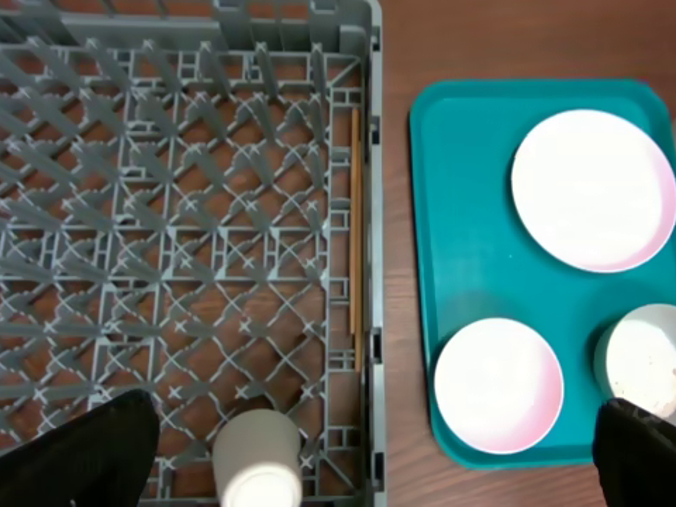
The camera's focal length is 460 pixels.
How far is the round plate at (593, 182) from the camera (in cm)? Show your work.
Physical size ≈ 18.5 cm
Edges: (517, 152), (672, 229)
Apparent size = sqrt((672 - 517)^2 + (229 - 152)^2) = 173 px
Depth = focal length * physical size / apparent size = 460 * 18.5 / 173 = 49.2 cm
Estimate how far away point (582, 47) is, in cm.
55.5
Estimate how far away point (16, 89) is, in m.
0.491
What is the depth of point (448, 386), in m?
0.426
